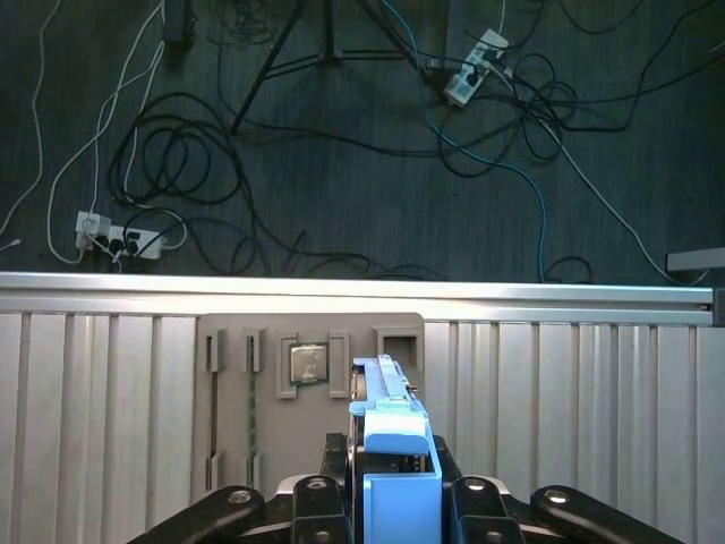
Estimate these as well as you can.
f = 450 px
Could you estimate how far the grey fixture plate @ (228, 431) is from the camera, in inches? Number only.
Answer:
16.0
For this image, determine the depth of the square processor chip @ (308, 365). Give it in inches. Number only.
Answer:
15.9
I'd like to know which is nearer the camera: the ribbed metal table @ (566, 431) or the spot at pixel (517, 183).
Answer:
ribbed metal table @ (566, 431)
Does the spot at pixel (101, 184) lie beyond 90 inches of the camera? (Y/N)
Answer:
N.
Now find how far the grey fixture plate @ (228, 431) is from the ribbed metal table @ (566, 431). Give it in inches. Number only.
Answer:
12.6
What's the spatial distance between the square processor chip @ (308, 365) and the spot at pixel (78, 324), in inches? Number only.
Answer:
8.5
Please estimate how far the spot at pixel (647, 406) lies from the spot at pixel (517, 183). Give it in inches. Number only.
Answer:
37.7
Which is farther out, the spot at pixel (647, 406) or the spot at pixel (389, 491)?
Answer:
spot at pixel (647, 406)
